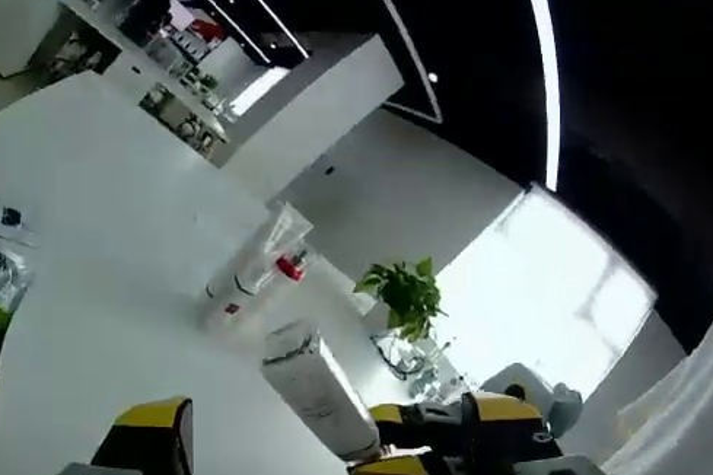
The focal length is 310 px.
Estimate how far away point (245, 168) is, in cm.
283.4
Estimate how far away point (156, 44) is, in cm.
234.9
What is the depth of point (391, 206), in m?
3.202
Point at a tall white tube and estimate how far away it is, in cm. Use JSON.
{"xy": [241, 289], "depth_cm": 35.4}
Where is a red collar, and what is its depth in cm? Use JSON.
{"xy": [292, 268], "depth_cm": 40.5}
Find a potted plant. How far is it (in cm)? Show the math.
Location: (406, 292)
Opposite edges: (393, 262), (405, 340)
Apparent size = sqrt((405 - 393)^2 + (340 - 262)^2) = 79 px
Physical size ≈ 34.1 cm
Depth = focal length * physical size / apparent size = 310 * 34.1 / 79 = 133.8 cm
